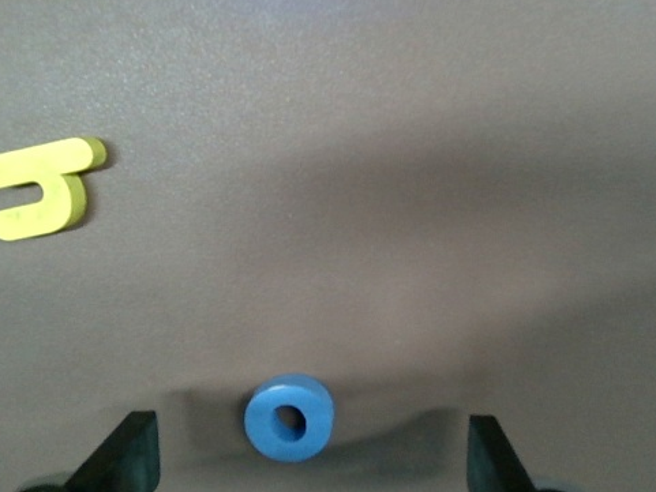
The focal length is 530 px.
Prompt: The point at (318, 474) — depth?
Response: 164 mm

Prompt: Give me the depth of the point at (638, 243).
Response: 141 mm

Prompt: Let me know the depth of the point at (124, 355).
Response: 160 mm

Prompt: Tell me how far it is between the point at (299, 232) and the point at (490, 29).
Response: 74 mm

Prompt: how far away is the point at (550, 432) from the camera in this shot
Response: 154 mm

